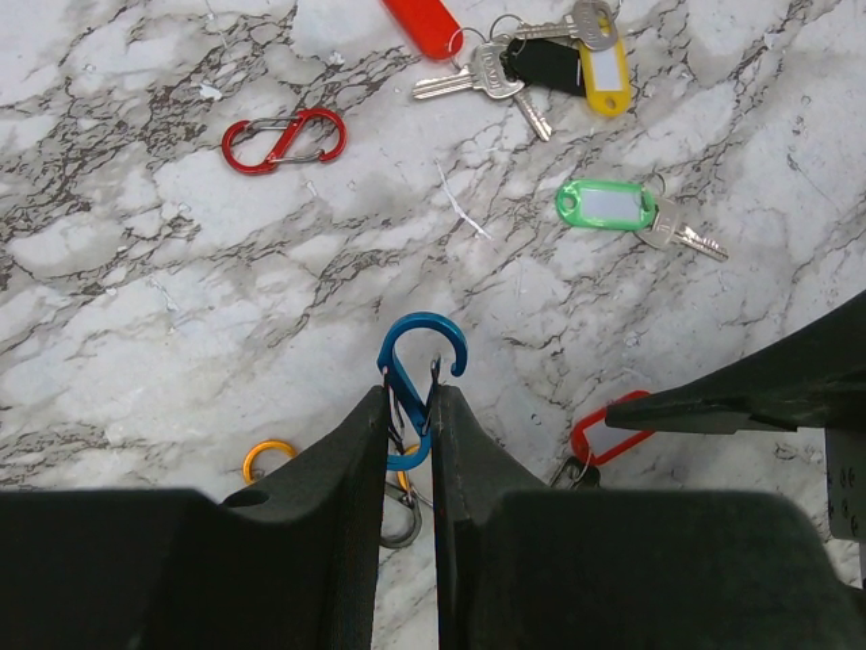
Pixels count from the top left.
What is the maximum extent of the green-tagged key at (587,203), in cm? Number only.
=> 5.0
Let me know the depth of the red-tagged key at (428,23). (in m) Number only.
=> 0.234
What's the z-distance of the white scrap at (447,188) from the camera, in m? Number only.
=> 0.238
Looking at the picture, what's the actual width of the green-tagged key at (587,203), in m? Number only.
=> 0.022
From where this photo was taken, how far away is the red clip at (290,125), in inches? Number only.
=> 8.6
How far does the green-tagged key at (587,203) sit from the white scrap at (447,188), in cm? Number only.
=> 6.7
